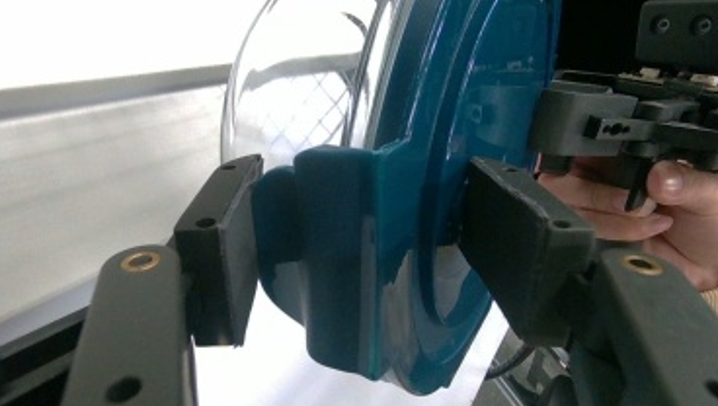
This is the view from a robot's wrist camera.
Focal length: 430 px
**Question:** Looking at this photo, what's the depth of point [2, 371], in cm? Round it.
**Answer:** Roughly 6 cm.

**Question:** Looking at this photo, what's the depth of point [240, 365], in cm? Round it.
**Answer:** Roughly 32 cm.

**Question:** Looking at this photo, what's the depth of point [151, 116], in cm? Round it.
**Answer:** Roughly 38 cm.

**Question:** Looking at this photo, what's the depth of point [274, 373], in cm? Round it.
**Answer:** Roughly 34 cm.

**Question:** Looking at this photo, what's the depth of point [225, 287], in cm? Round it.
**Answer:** Roughly 8 cm.

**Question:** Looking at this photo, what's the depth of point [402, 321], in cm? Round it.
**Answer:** Roughly 10 cm.

